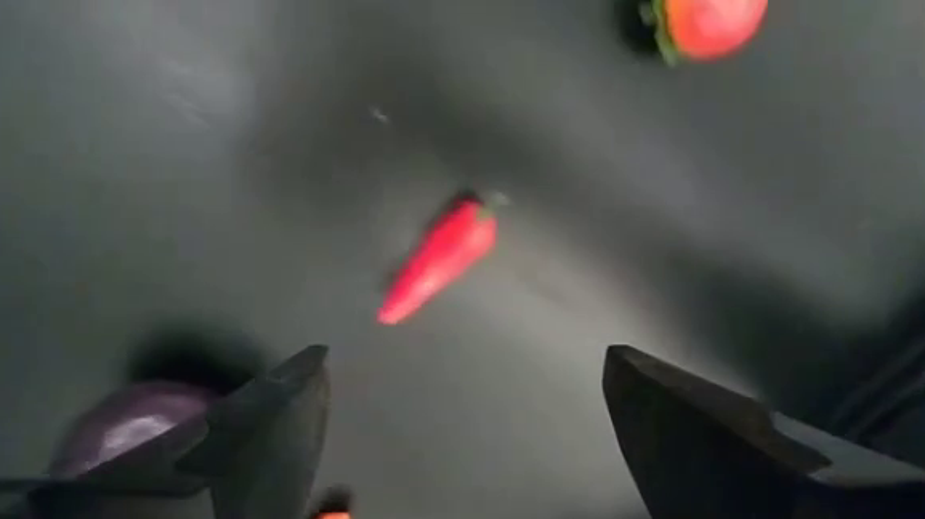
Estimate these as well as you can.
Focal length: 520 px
Operator: Report the distance the red chilli at 457,242 lies ahead of the fingertips along the gripper's heading.
Robot: Around 7.7 cm to go.
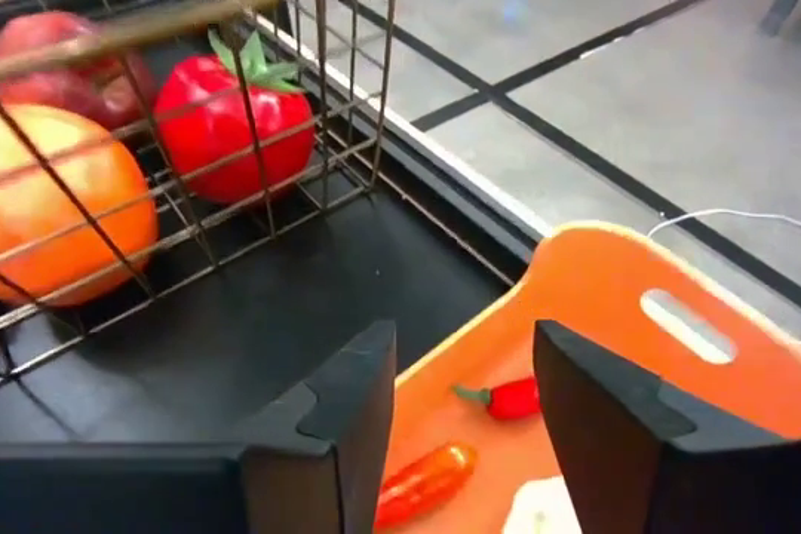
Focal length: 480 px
Operator: Report the distance the orange basket at 600,266 lies ahead of the fingertips along the gripper's heading.
Robot: Around 6.5 cm to go.
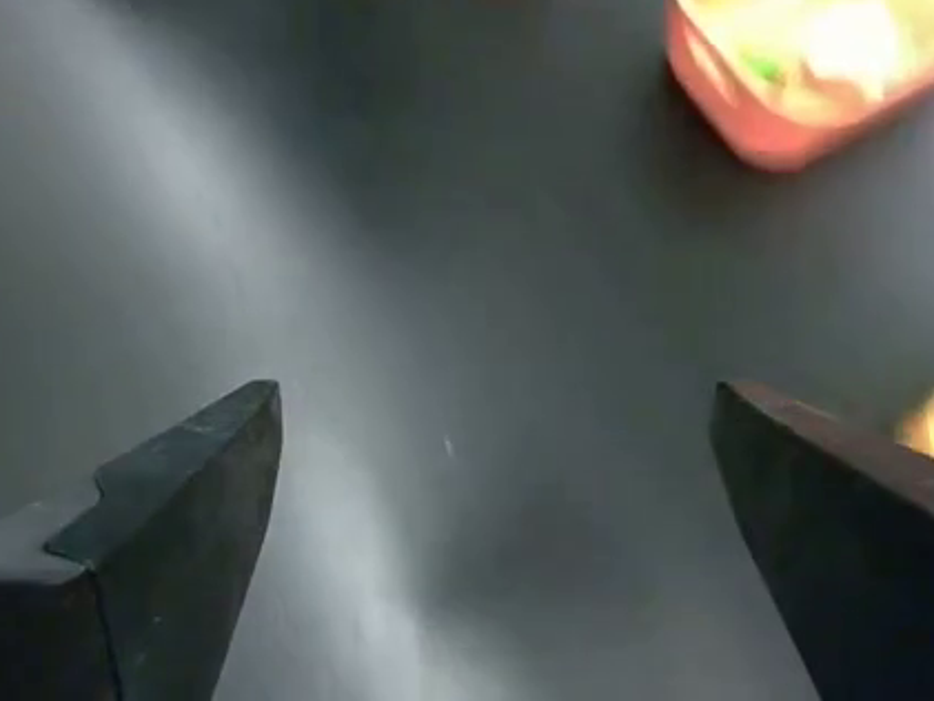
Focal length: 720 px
Operator: Report the distance the small orange plastic basket at 846,1 lies ahead of the fingertips along the gripper's heading.
Robot: Around 28.8 cm to go.
